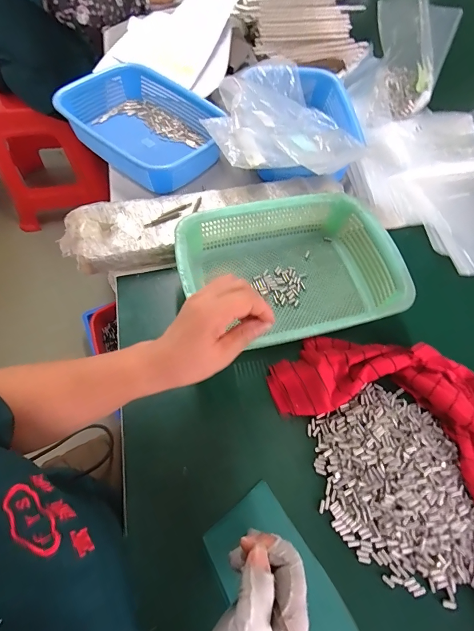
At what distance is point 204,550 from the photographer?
1.201 feet

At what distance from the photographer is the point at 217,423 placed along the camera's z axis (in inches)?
17.15

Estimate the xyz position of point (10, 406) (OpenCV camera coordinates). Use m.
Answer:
(-0.209, 0.084, 0.320)

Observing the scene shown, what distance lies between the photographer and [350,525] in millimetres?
387

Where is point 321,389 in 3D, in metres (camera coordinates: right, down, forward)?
(0.106, 0.094, 0.437)

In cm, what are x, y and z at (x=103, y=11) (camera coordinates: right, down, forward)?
(-31.5, -71.7, 81.7)

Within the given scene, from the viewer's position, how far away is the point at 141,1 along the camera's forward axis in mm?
882

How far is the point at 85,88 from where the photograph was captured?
0.64m

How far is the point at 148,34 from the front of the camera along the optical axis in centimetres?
84.8

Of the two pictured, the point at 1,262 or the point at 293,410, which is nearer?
the point at 293,410

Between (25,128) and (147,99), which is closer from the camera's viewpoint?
(147,99)

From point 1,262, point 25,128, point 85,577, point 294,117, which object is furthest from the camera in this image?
point 1,262

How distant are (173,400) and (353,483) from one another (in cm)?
23.5

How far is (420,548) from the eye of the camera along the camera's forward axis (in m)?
0.37

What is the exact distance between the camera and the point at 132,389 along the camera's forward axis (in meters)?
0.33

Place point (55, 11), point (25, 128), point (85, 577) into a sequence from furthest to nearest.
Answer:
point (25, 128) > point (55, 11) > point (85, 577)

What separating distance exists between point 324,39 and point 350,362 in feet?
2.72

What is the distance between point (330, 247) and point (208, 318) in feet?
1.11

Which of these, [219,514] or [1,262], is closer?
[219,514]

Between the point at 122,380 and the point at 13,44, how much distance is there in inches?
42.98

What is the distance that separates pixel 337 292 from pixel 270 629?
40.8 cm

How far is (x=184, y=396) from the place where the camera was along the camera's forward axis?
442 millimetres

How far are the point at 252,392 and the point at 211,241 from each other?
0.23 m
